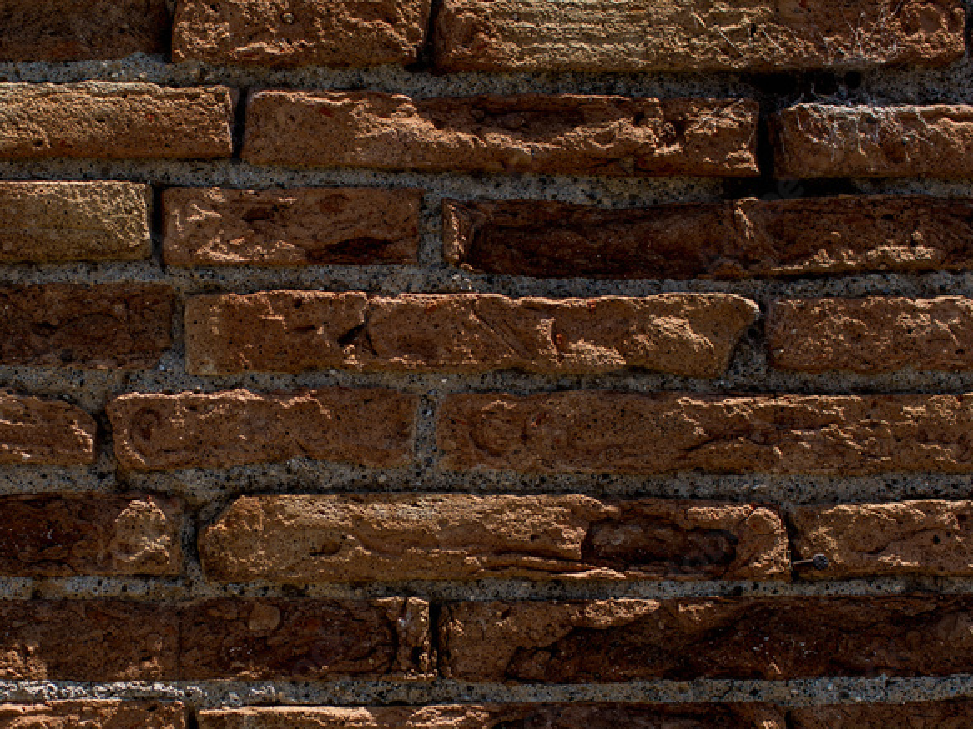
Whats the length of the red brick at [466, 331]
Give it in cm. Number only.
27.3
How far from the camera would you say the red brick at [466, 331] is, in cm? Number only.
75.9
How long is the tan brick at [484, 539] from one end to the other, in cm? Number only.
28.4
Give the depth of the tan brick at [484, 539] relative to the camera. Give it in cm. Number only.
75.3
